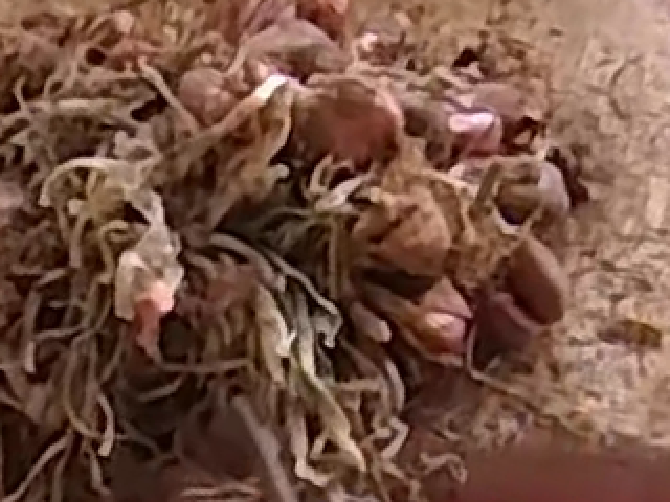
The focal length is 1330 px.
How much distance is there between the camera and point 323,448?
0.518m

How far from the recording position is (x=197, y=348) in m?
0.524

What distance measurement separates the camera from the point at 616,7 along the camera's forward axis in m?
0.734

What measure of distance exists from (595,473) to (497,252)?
0.407 feet

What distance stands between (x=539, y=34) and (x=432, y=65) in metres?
0.098

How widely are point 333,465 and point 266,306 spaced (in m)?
0.068

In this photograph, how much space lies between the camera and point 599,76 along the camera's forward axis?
0.703m

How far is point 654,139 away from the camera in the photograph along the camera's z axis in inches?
26.61

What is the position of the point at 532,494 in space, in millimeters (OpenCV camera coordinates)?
(90, 111, 605)

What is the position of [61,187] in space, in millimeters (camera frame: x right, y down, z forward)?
(-109, -25, 533)

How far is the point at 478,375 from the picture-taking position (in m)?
0.588

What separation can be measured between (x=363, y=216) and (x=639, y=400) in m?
0.161

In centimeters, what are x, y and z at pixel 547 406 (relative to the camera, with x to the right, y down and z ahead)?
(9.3, 6.9, 58.4)

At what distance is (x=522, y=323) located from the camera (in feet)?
1.935

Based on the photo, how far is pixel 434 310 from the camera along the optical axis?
549 millimetres

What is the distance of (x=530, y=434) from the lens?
58.5 centimetres

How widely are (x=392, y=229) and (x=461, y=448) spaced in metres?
0.121
